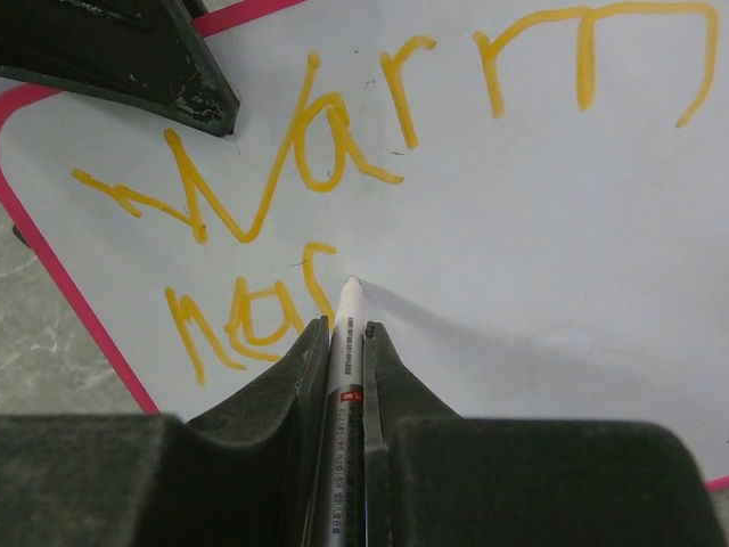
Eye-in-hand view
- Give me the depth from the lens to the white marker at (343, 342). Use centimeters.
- 13.5 cm
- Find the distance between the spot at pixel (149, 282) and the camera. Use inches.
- 7.4 in
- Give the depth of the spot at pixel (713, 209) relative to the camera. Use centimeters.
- 18.6 cm
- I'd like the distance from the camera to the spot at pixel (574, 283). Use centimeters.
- 19.5 cm
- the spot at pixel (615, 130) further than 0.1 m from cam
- yes
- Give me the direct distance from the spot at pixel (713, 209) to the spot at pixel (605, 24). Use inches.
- 3.3 in
